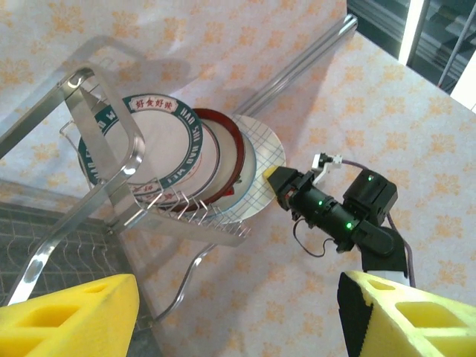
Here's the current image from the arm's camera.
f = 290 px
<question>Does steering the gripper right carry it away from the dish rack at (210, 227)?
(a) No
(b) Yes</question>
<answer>b</answer>
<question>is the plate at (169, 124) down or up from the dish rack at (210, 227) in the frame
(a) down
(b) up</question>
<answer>b</answer>
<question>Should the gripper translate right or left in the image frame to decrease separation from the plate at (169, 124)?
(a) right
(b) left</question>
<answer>b</answer>
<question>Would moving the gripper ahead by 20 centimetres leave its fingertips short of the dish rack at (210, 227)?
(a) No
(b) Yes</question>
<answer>b</answer>
